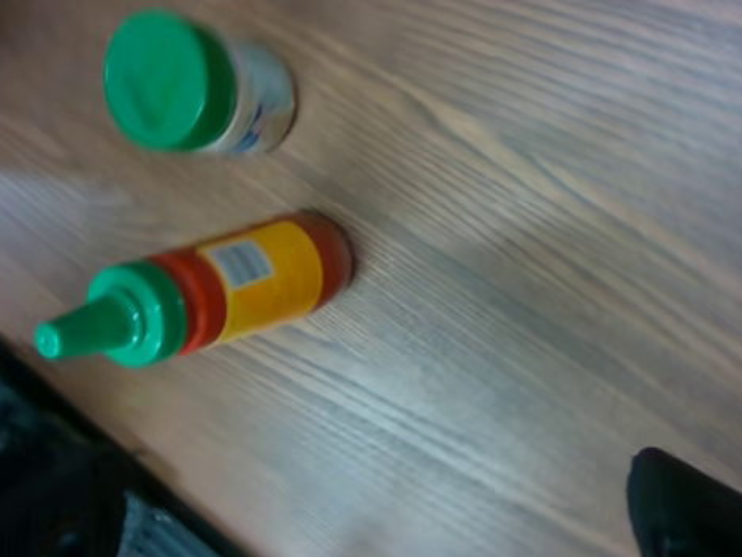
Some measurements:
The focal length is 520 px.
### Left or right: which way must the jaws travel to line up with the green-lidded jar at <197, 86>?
Left

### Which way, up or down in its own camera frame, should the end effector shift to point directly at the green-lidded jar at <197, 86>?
Up

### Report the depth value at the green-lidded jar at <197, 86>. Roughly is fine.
10 inches

